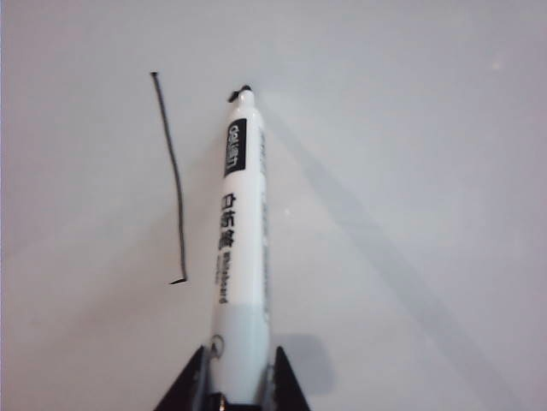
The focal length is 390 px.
How far is point (100,387) to the marker pen at (240,241) in mm? A rough figure will do.
Answer: 246
Along the camera's optical axis, how much farther is point (21,90) than the marker pen at (240,241) in mm? A rough figure will do.
Answer: 101
What is the Euclidean distance between point (21,90) and point (320,372) in mm? A rough figure will do.
Answer: 226
Which is the far one, point (206,224) or point (100,387)?
Answer: point (100,387)
Report the point-to-point distance between point (375,311) and point (359,344). I need it in mm. A rough figure will do.
Answer: 24
Guess how far point (343,205) is from the lens. I need it in mm. A rough figure will do.
Answer: 178
